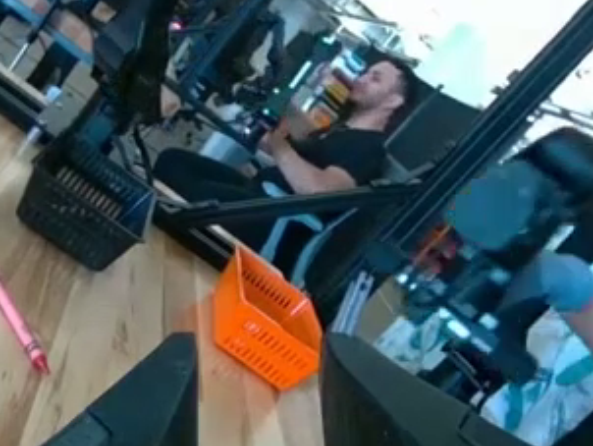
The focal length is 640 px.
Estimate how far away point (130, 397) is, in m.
0.077
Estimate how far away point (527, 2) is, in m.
3.791
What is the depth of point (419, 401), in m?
0.077
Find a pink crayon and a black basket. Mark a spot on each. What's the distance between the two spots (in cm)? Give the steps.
Pink crayon: at (0, 297), depth: about 43.0 cm
Black basket: at (75, 219), depth: about 53.3 cm
Gap across the image: about 6.6 cm
Depth gap = 53.3 - 43.0 = 10.3 cm
Distance = sqrt(gap across the image^2 + depth gap^2) = sqrt(6.6^2 + 10.3^2) = 12.2 cm
